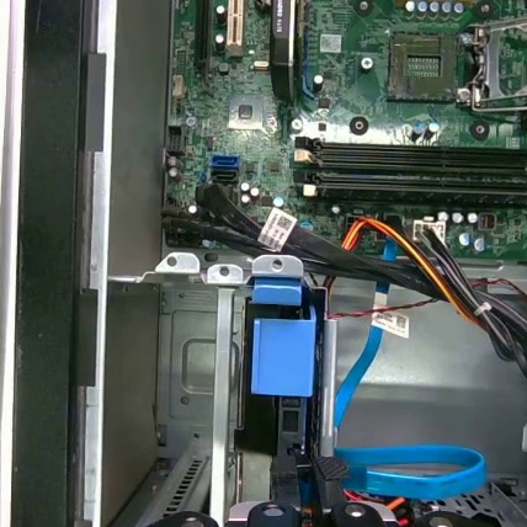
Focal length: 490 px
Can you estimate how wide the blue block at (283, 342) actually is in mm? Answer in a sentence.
For the blue block at (283, 342), the width is 21 mm.

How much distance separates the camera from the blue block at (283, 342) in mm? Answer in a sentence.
The range from the camera to the blue block at (283, 342) is 169 mm.

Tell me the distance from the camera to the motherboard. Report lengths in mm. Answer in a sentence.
The z-distance from the camera to the motherboard is 306 mm.

